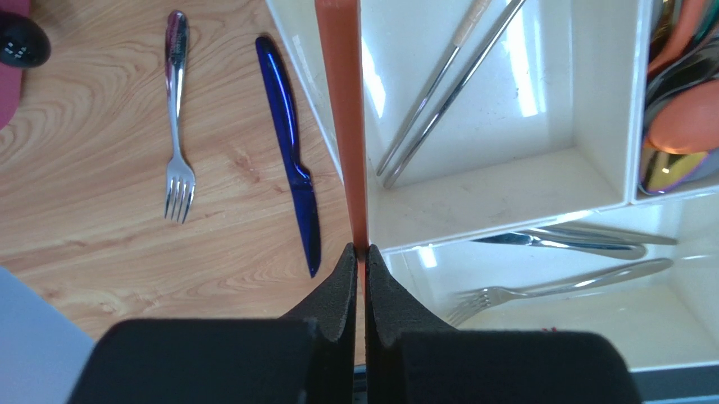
The distance from the camera to the slim orange chopstick at pixel (346, 127) is 8.8 cm.
The silver fork at pixel (175, 118) and the slim orange chopstick at pixel (346, 127) are 23.0 cm apart.
The estimated depth of the surface at (141, 314) from the camera is 42.0 cm.
The silver fork at pixel (175, 118) lies at roughly 26.9 cm from the camera.
The surface at (474, 194) appears at a camera distance of 24.8 cm.
The 3D distance between the surface at (141, 314) and the surface at (474, 194) comes to 39.9 cm.
The estimated depth of the surface at (72, 93) from the camera is 26.7 cm.
The distance of the surface at (329, 321) from the surface at (72, 93) is about 30.4 cm.
